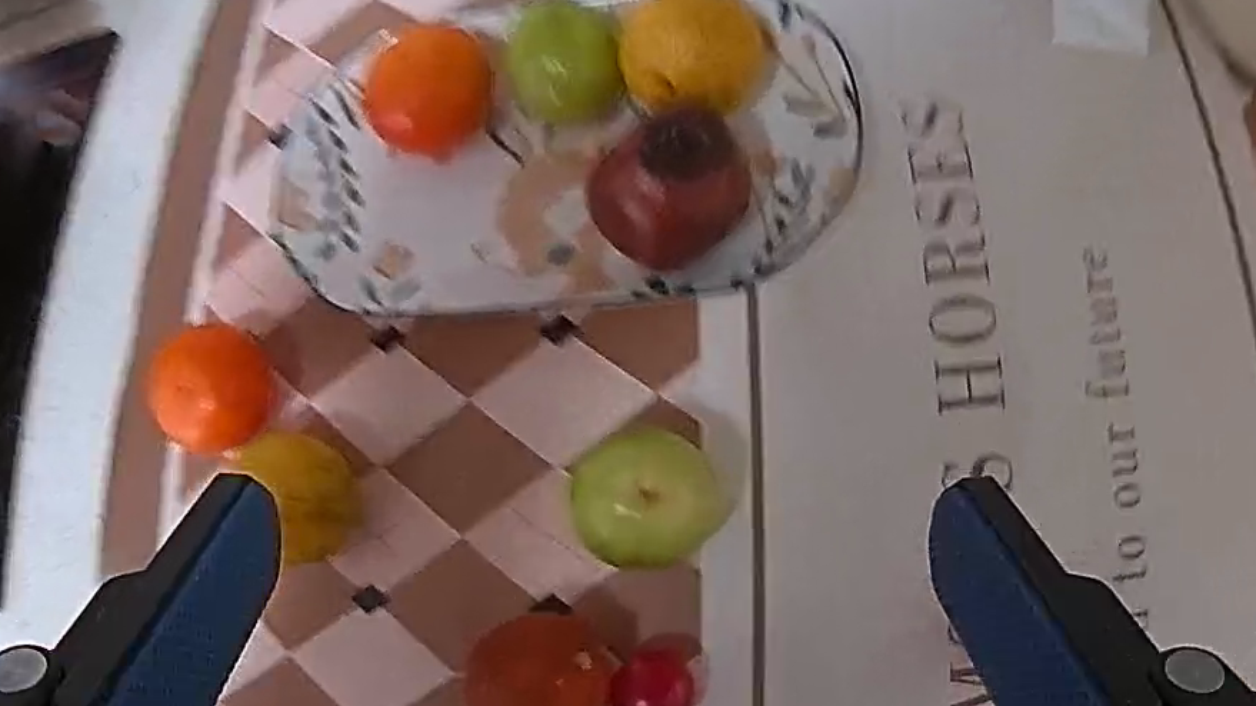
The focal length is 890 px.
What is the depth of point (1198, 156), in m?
0.339
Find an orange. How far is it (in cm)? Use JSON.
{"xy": [206, 378], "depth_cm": 36.8}
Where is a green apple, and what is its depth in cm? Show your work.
Pixel: (643, 493)
Opposite edges: (581, 538), (708, 461)
Size in pixels = √((708 - 581)² + (538 - 461)²) = 149 px
Real size ≈ 5.2 cm
Distance from the camera = focal length · real size / size in pixels = 890 · 5.2 / 149 = 31.1 cm
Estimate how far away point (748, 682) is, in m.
0.307
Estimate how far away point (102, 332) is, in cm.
45.3
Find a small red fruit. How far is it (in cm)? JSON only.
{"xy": [650, 693], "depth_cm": 29.3}
